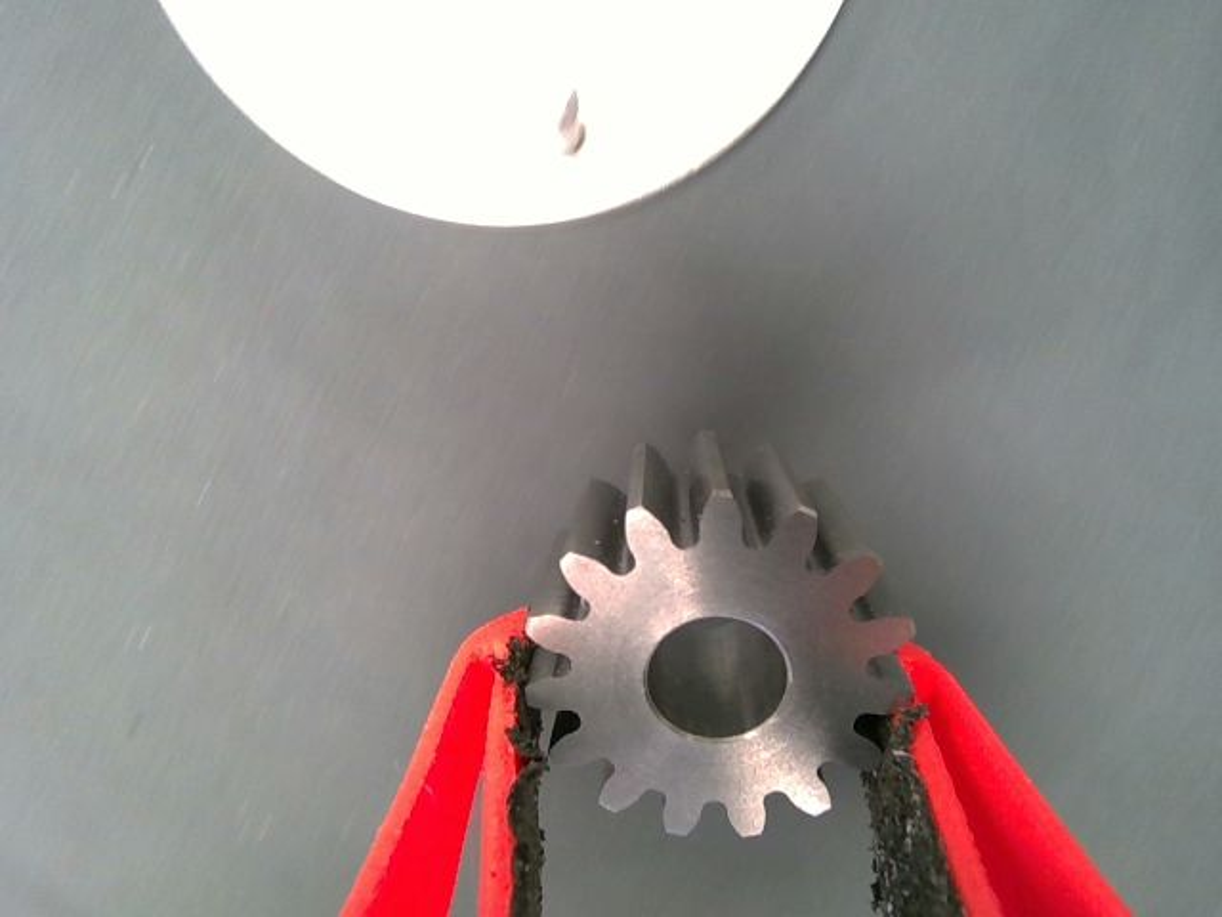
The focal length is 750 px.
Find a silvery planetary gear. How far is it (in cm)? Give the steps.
Location: (713, 660)
Endpoints: (560, 568), (869, 713)
Apparent size = sqrt((869 - 560)^2 + (713 - 568)^2) = 341 px
Real size ≈ 3.7 cm
Depth = focal length * real size / apparent size = 750 * 3.7 / 341 = 8.1 cm
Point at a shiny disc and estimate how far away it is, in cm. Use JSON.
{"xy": [497, 96], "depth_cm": 13.4}
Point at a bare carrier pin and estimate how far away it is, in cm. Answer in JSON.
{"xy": [573, 123], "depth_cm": 13.5}
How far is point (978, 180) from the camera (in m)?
0.148
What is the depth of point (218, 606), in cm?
15.6
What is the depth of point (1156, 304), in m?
0.154
